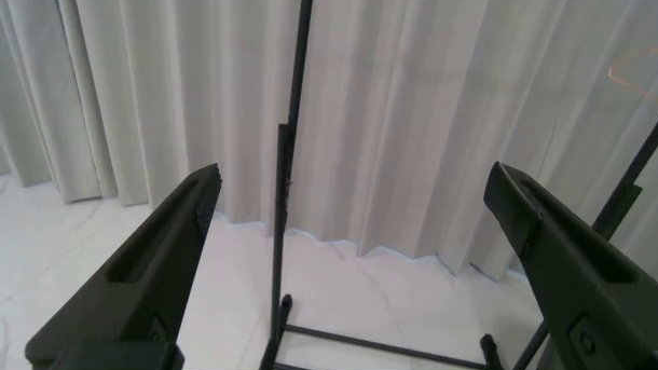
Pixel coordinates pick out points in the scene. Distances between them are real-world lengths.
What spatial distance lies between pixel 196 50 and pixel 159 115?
325 millimetres

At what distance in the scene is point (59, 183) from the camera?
153.9cm

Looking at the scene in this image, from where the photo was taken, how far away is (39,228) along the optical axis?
1418mm

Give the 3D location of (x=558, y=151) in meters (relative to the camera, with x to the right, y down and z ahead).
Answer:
(0.811, -0.118, 1.233)

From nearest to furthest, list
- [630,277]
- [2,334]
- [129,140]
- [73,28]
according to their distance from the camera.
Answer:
[630,277] → [2,334] → [73,28] → [129,140]

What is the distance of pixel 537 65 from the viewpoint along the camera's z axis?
1.133 meters

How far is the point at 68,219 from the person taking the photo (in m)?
1.485

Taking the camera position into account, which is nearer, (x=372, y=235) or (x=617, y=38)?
(x=617, y=38)

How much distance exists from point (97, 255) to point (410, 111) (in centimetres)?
132.0

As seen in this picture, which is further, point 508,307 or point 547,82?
point 508,307

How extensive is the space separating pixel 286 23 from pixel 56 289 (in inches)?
47.34

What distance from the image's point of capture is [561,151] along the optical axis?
1.227 meters

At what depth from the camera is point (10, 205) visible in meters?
1.506

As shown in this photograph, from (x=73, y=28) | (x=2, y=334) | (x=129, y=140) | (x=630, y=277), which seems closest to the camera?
(x=630, y=277)

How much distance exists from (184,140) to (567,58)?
141.7 cm

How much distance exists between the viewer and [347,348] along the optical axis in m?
1.136

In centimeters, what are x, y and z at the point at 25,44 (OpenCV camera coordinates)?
(-114.5, -53.0, 129.4)

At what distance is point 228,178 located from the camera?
1509 mm

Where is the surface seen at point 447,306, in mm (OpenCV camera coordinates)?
(460, 475, 1358)

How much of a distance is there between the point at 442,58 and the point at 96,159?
1494mm

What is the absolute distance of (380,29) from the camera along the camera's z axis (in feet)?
3.879

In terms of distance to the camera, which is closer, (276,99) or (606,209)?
(606,209)

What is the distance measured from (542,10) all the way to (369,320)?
1.161 metres
